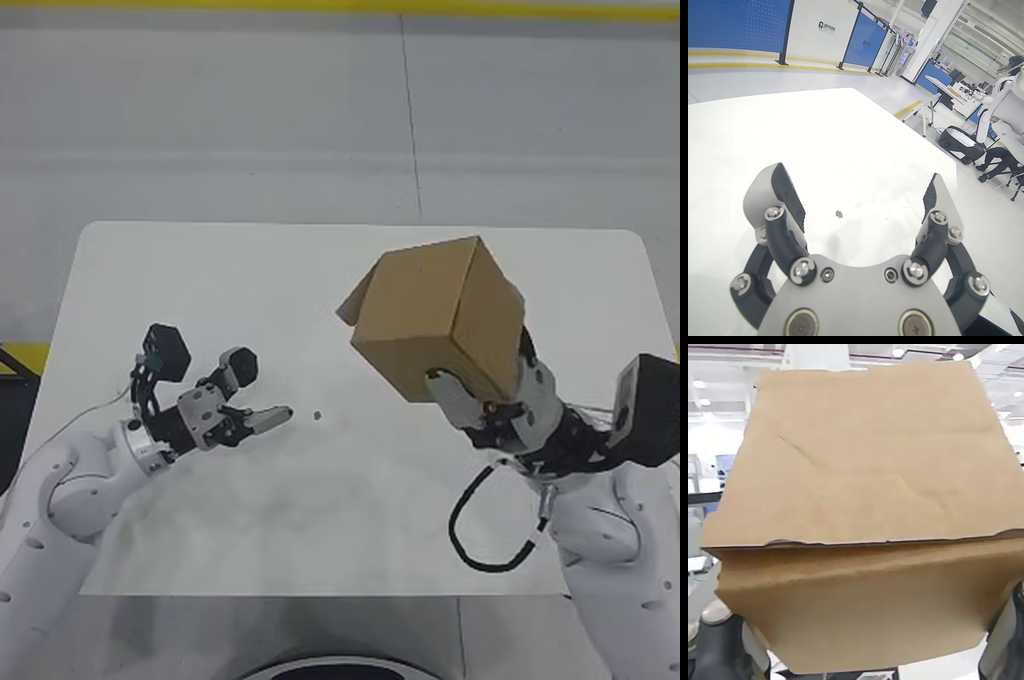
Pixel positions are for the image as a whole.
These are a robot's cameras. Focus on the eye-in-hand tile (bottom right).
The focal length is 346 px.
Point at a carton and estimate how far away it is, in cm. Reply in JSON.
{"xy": [871, 484], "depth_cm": 9.3}
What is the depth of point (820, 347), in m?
3.825
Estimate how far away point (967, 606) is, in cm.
9.7
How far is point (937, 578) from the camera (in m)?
0.084
